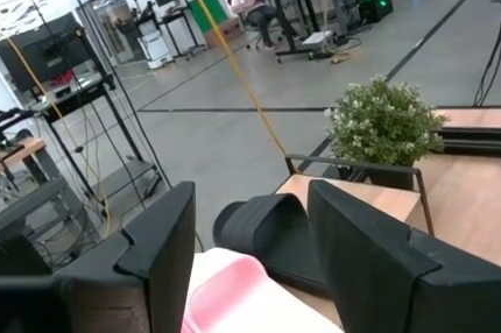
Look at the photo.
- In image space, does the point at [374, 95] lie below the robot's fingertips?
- No.
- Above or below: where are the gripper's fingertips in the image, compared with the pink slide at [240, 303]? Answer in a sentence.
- The gripper's fingertips appear above the pink slide at [240, 303] in the image.
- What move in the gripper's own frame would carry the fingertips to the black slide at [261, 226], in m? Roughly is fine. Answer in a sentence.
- Relative to the gripper's fingertips, the black slide at [261, 226] is positioned 0.04 m right, 0.20 m down and 0.27 m forward.
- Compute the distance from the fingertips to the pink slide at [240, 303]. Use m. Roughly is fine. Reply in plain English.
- Straight-line range from the fingertips to the pink slide at [240, 303]: 0.32 m.
